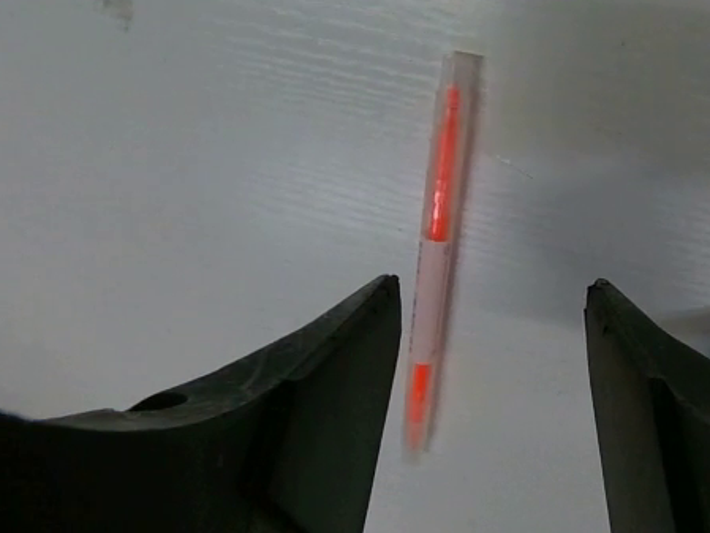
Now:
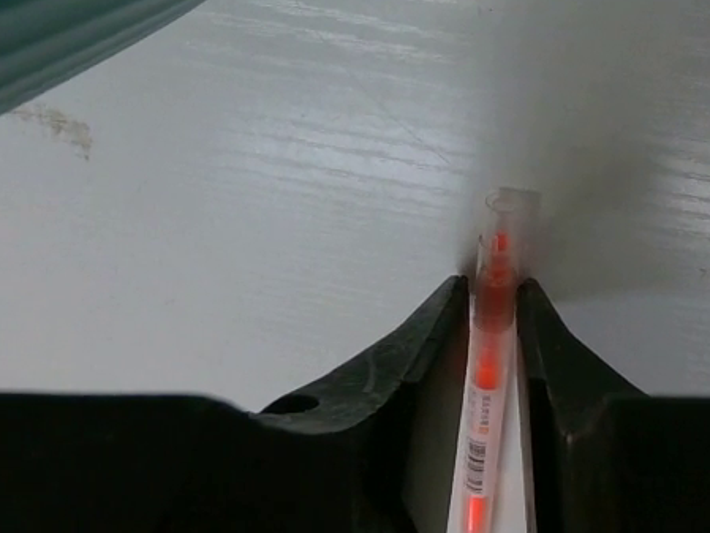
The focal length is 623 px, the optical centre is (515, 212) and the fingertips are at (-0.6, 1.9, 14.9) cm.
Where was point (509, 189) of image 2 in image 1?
[463, 52]
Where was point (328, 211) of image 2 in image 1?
[326, 80]
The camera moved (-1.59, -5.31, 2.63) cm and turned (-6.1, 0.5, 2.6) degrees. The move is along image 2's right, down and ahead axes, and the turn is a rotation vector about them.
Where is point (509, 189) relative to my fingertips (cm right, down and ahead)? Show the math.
In image 1: (463, 52)
Lens distortion: small
Without the rotation = (463, 52) rotated by (6.1, -0.5, -2.6) degrees = (447, -18)
Shift in y = -18 - 189 = -207 px
Pixels from centre = -18 - 212 = -230 px
Depth = (focal length * move down - pixels from centre * move ahead) / shift = (623 * (-5.31) - (-230) * 2.63) / (-207) = (-3308.13 - (-604.9)) / (-207) = -2703.23 / (-207) = 13.1 cm
Right of the camera = (x - centre x) * depth / focal length = (509 - 515) * 13.1 / 623 = -0.1 cm
Down from the camera = (y - centre y) * depth / focal length = (189 - 212) * 13.1 / 623 = -0.5 cm
Offset = (right, down, depth) - fingertips = (-0.1, -0.5, 13.1) - (-0.6, 1.9, 14.9) = (0.5, -2.4, -1.8) cm
Between the fingers? no
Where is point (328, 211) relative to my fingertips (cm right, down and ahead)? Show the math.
In image 1: (326, 80)
Lens distortion: small
Without the rotation = (326, 80) rotated by (6.1, -0.5, -2.6) degrees = (307, 18)
Shift in y = 18 - 211 = -193 px
Pixels from centre = 18 - 212 = -194 px
Depth = (focal length * move down - pixels from centre * move ahead) / shift = (623 * (-5.31) - (-194) * 2.63) / (-193) = (-3308.13 - (-510.22)) / (-193) = -2797.91 / (-193) = 14.5 cm
Right of the camera = (x - centre x) * depth / focal length = (328 - 515) * 14.5 / 623 = -4.4 cm
Down from the camera = (y - centre y) * depth / focal length = (211 - 212) * 14.5 / 623 = 0.0 cm
Offset = (right, down, depth) - fingertips = (-4.4, 0.0, 14.5) - (-0.6, 1.9, 14.9) = (-3.8, -1.9, -0.4) cm
Between the fingers? maybe
